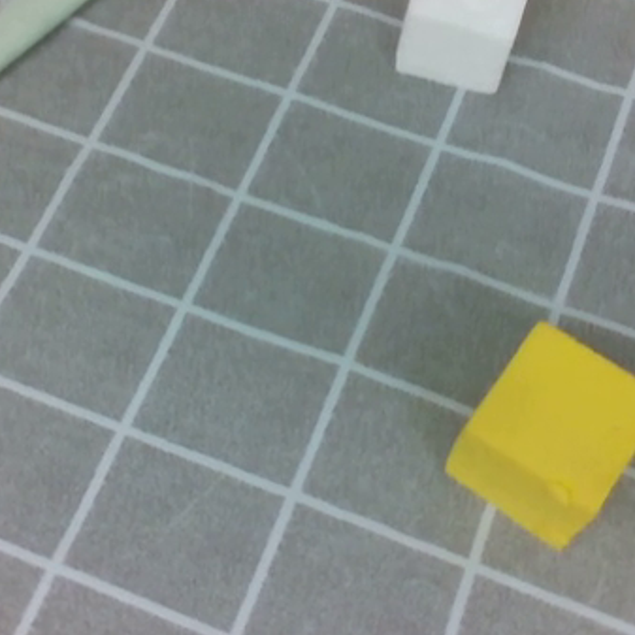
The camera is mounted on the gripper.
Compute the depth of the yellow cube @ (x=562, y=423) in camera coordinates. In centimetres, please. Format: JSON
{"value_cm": 26.4}
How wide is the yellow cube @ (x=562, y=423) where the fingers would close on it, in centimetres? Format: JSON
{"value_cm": 3.4}
